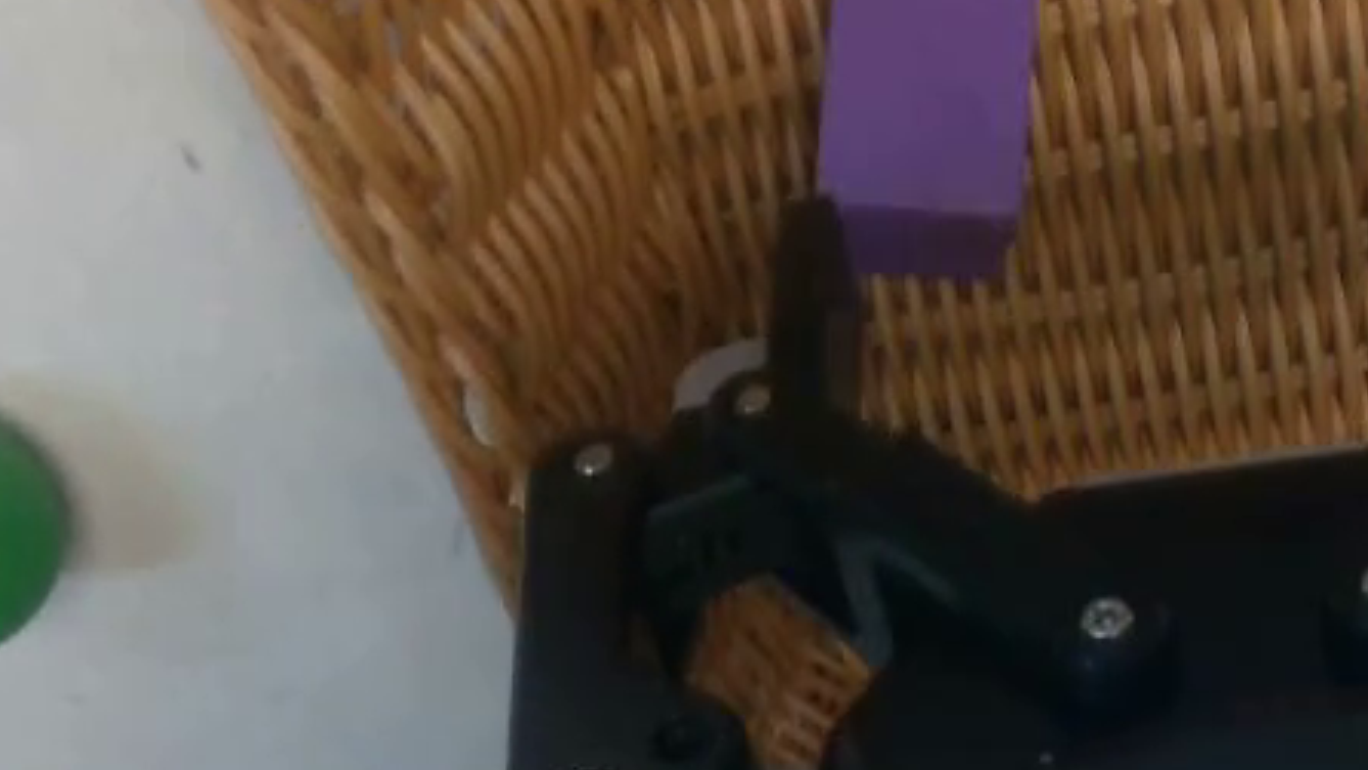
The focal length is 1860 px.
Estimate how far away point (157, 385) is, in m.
0.331
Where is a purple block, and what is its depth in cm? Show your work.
Pixel: (930, 65)
Edge pixels: (826, 93), (1028, 108)
Size in pixels = √((1028 − 826)² + (108 − 93)²) = 203 px
Real size ≈ 2.9 cm
Distance from the camera = focal length × real size / size in pixels = 1860 × 2.9 / 203 = 26.6 cm
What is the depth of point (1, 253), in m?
0.315
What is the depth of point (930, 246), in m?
0.283
